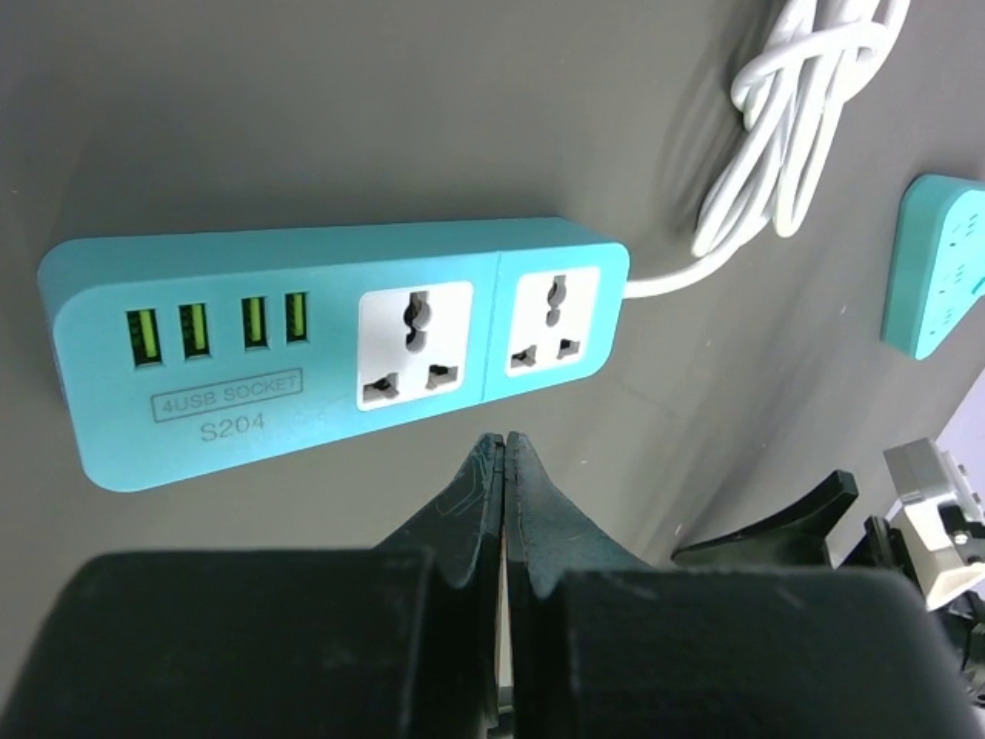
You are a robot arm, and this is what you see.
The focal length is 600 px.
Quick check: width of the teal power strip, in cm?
roughly 5.7 centimeters
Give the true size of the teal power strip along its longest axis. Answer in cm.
roughly 16.1 centimeters
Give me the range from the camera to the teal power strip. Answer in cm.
roughly 15.0 centimeters
